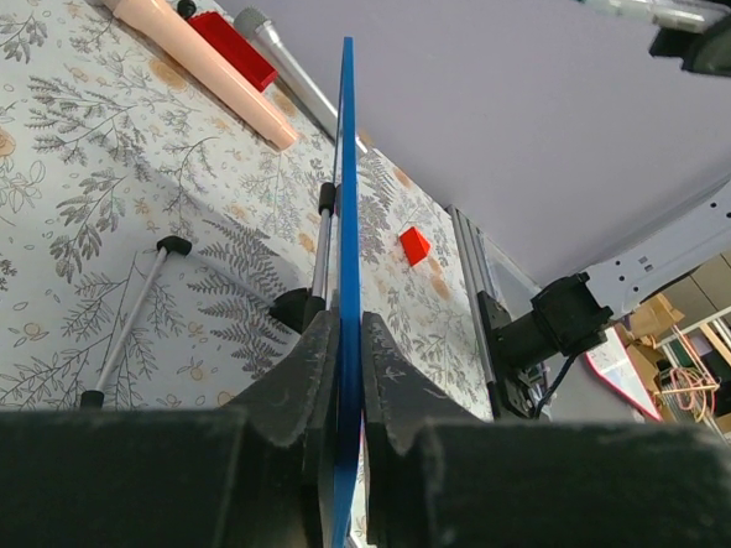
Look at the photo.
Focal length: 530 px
What's the lateral misalignment of the marker relative to the jaws (mm)? Answer in JSON. Positive means right.
=> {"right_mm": 112}
What is the forward (approach-axis) distance from the jaw tips to the marker (mm)? Answer in JSON.
=> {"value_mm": 102}
